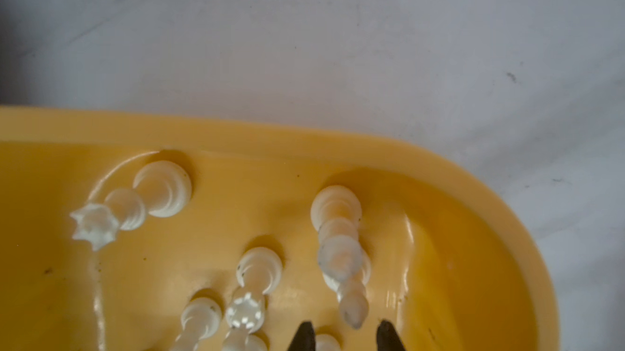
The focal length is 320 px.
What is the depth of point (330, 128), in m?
0.123
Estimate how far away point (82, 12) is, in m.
0.111
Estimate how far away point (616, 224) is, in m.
0.136
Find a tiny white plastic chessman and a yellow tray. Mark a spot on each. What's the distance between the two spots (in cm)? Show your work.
Tiny white plastic chessman: at (159, 195), depth ≈ 10.9 cm
Yellow tray: at (34, 318), depth ≈ 11.2 cm
Gap in the image plane ≈ 6.3 cm
Depth gap = 11.2 − 10.9 = 0.3 cm
Total distance = √(gap in the image plane² + depth gap²) = √(6.3² + 0.3²) = 6.3 cm
